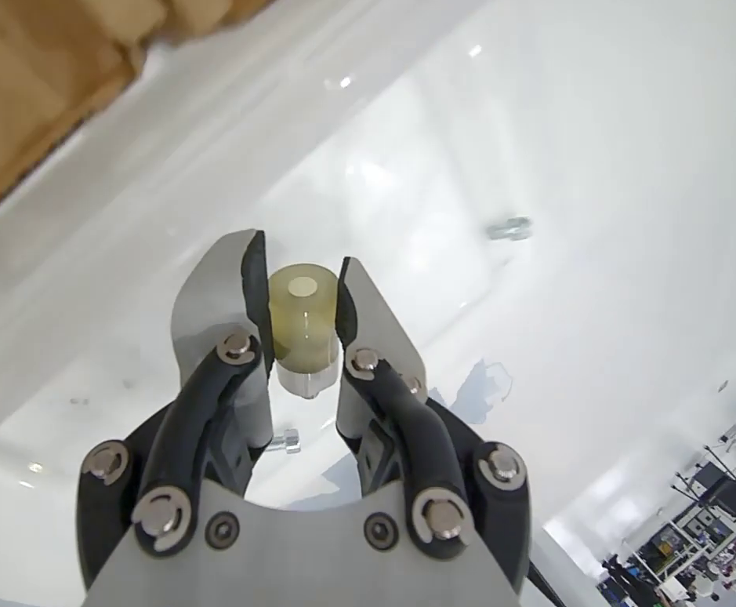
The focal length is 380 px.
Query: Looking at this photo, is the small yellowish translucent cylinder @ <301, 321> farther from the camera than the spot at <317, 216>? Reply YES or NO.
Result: NO
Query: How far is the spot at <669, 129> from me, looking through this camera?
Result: 9.7in
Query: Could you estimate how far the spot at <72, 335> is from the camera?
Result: 4.9in
